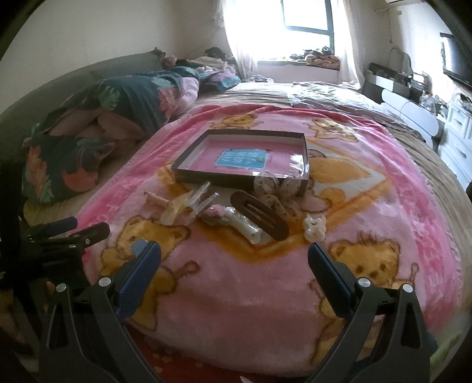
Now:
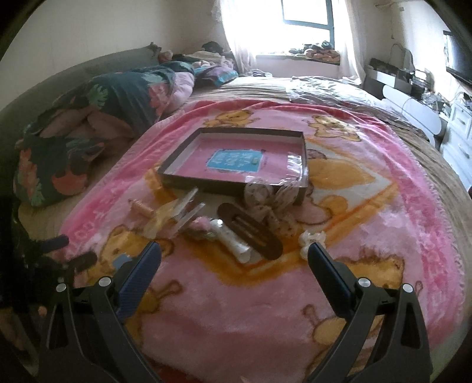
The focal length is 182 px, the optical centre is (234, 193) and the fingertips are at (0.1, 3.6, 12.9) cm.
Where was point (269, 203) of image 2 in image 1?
[275, 193]
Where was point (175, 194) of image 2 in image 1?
[188, 188]
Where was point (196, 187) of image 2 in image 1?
[209, 181]
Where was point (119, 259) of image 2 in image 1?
[136, 245]
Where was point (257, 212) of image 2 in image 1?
[266, 200]
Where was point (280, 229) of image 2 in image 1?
[286, 214]
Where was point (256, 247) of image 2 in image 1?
[266, 229]
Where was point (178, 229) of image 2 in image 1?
[194, 216]
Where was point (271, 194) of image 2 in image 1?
[277, 185]
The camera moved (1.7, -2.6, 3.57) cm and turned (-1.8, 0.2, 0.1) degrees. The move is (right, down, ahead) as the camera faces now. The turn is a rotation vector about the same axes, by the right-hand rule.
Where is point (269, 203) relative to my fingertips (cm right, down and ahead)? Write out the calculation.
In image 1: (275, 193)
Lens distortion: small
Without the rotation = (275, 193) rotated by (1.8, -0.2, -0.1) degrees = (274, 187)
Disparity in y = 187 - 203 = -16 px
Pixels from centre = 187 - 193 = -6 px
Depth = (focal length * move down - pixels from centre * move ahead) / disparity = (182 * (-2.6) - (-6) * 3.57) / (-16) = (-473.2 - (-21.42)) / (-16) = -451.78 / (-16) = 28.2 cm
Right of the camera = (x - centre x) * depth / focal length = (269 - 234) * 28.2 / 182 = 5.4 cm
Down from the camera = (y - centre y) * depth / focal length = (203 - 193) * 28.2 / 182 = 1.5 cm
From the fingertips = (right, down, depth) - fingertips = (5.4, 1.5, 28.2) - (0.1, 3.6, 12.9) = (5.3, -2.1, 15.3) cm
Would closing now pinch that exact spot? no
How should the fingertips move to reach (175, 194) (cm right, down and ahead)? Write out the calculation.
In image 1: (188, 188)
Lens distortion: too large to triangulate
Depth ~ 35.8 cm
Right of the camera ~ -12.1 cm
Down from the camera ~ 0.3 cm
From the fingertips = (right, down, depth) - fingertips = (-12.1, 0.3, 35.8) - (0.1, 3.6, 12.9) = (-12.2, -3.3, 22.9) cm
Would closing now pinch that exact spot? no
